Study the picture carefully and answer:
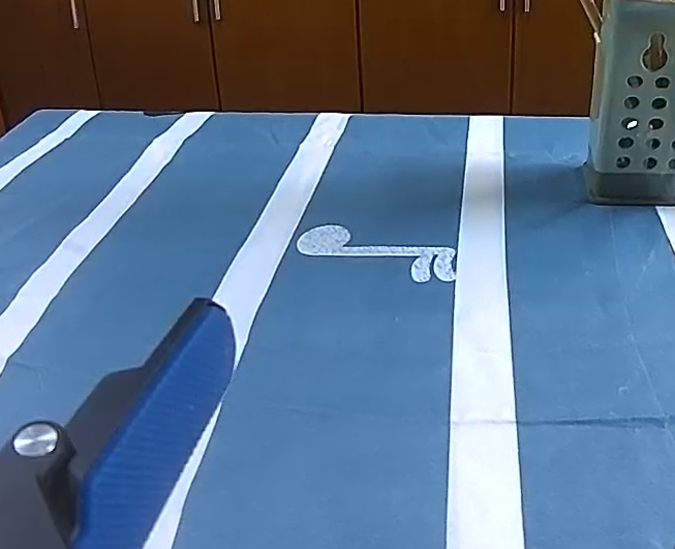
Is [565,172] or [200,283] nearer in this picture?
[200,283]

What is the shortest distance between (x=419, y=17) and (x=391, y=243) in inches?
46.42

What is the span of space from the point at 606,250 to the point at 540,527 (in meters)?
0.19

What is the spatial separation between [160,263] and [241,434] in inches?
5.86

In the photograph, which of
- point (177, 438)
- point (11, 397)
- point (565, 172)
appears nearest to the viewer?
point (177, 438)

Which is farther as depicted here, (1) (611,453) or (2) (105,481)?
(1) (611,453)

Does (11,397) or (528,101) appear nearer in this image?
(11,397)

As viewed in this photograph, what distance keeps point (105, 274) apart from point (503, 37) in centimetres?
128.2

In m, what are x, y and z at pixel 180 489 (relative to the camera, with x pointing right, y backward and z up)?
(-0.069, -0.252, -0.091)

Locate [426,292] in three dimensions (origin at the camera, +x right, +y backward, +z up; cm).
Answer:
(4.8, -34.3, -1.0)

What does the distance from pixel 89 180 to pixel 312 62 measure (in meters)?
1.13

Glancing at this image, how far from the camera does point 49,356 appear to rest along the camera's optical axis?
32.0cm

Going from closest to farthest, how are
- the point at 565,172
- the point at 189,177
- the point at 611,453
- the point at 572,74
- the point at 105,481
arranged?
1. the point at 105,481
2. the point at 611,453
3. the point at 565,172
4. the point at 189,177
5. the point at 572,74

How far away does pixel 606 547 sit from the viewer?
20.7cm

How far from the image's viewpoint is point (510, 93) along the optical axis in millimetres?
1481

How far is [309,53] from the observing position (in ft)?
4.90

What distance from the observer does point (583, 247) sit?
0.36 metres

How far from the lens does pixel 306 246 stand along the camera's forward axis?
1.279ft

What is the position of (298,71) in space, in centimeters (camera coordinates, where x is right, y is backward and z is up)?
(-10.8, -152.9, 49.5)

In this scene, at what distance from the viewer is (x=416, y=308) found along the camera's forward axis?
33.2cm

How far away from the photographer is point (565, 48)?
1386 mm

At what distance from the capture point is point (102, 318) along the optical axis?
0.34 m

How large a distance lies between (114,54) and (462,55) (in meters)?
0.93
